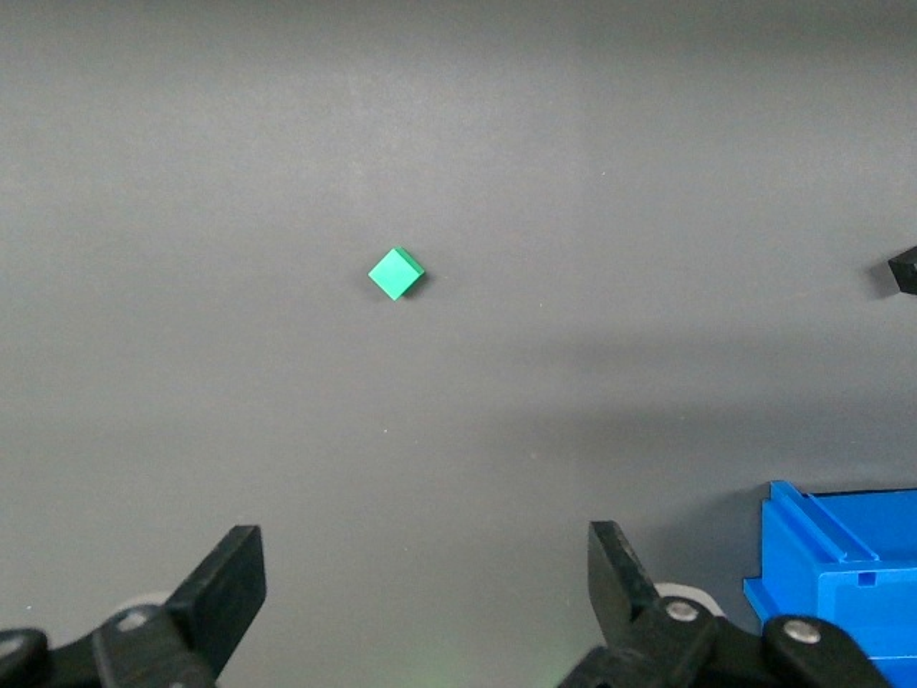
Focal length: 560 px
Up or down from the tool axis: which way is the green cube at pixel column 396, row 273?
up
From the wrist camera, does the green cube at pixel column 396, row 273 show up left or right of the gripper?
left
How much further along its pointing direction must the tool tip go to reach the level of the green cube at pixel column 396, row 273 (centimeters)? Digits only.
36.7
